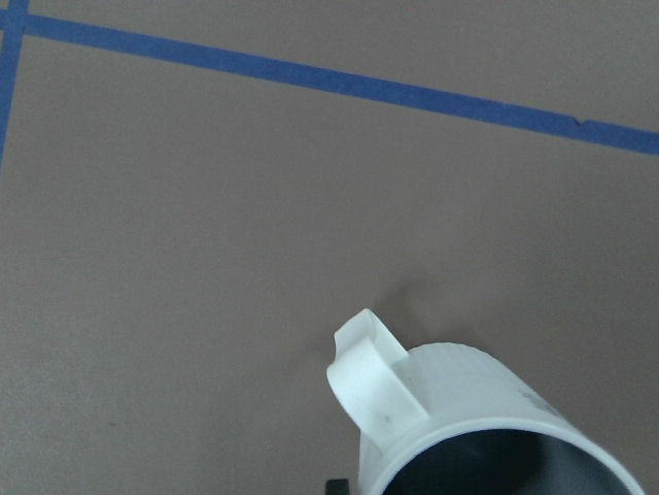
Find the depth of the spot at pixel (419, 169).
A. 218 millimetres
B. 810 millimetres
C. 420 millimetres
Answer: A.
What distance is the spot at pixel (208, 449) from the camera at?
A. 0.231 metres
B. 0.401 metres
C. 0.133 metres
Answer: A.
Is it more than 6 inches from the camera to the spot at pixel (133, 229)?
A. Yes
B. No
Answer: A.
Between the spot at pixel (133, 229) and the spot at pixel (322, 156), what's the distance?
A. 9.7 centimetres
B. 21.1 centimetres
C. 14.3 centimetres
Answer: A.
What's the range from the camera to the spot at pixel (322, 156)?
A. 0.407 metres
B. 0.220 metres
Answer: B.
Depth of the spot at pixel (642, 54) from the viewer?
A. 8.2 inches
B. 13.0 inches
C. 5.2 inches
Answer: A.
